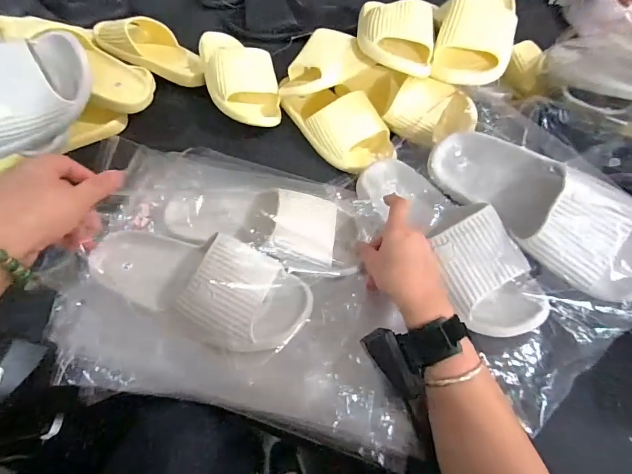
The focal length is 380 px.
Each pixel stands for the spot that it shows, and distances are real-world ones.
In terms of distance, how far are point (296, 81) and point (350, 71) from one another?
90mm

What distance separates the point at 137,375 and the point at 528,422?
16.08 inches

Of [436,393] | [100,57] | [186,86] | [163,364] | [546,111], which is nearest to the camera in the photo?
[436,393]

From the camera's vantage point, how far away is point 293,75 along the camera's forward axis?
63.3 centimetres

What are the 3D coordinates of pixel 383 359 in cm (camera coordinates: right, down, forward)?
(6.7, 12.2, 37.5)

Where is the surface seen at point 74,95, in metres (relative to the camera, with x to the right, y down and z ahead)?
(-0.326, -0.191, 0.511)

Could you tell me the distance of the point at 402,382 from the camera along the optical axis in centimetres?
37.2

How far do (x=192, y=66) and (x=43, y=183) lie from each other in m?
0.455

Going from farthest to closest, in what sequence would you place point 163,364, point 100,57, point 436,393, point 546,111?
point 100,57 → point 546,111 → point 163,364 → point 436,393

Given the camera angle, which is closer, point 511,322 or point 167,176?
point 511,322

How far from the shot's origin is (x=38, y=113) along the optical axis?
50.1cm

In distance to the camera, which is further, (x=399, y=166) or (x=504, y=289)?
(x=399, y=166)

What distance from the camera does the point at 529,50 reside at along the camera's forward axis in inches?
26.97

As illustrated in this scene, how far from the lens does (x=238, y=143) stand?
0.664 meters

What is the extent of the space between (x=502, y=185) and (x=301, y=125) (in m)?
0.315

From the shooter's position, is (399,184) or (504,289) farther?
(399,184)

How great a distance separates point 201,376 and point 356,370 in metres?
0.164

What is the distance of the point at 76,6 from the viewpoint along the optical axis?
2.623 ft

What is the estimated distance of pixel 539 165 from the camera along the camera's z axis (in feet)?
1.465

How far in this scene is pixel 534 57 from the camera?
2.197 ft

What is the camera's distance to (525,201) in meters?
0.463

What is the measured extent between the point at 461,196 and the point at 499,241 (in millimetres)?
81

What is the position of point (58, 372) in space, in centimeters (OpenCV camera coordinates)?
(-27.1, 14.3, 39.8)
